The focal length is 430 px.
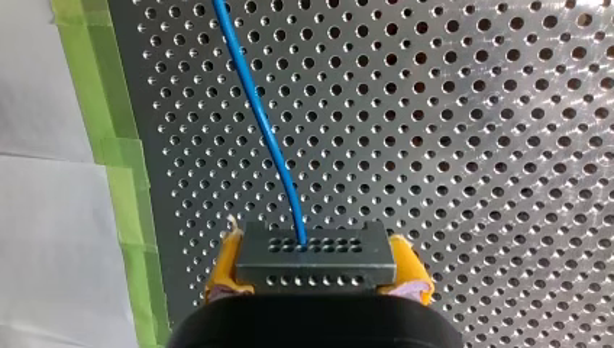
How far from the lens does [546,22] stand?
28.2cm

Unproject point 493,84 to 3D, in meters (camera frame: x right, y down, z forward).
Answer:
(0.128, -0.070, 0.304)

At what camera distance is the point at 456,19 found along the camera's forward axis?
292 mm

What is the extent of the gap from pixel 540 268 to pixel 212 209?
0.280 m

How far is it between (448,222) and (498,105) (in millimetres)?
99

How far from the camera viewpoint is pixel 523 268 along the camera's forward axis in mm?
354

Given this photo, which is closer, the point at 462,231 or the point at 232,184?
the point at 462,231

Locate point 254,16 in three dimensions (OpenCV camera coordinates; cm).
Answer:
(-4.0, -12.3, 31.8)

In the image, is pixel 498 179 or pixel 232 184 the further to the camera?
pixel 232 184

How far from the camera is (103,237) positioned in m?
0.436

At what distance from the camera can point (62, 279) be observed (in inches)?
18.95

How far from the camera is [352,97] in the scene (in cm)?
32.7

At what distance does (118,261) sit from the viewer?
444 millimetres

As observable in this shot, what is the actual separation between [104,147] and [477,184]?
0.317m

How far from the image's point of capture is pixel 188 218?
40.2cm

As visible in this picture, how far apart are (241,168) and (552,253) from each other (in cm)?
25.9

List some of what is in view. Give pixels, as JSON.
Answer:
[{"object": "blue cable", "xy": [259, 121]}, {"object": "dark multi-hole connector", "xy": [314, 268]}]

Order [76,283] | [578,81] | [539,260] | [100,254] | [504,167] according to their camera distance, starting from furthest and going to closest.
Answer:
1. [76,283]
2. [100,254]
3. [539,260]
4. [504,167]
5. [578,81]
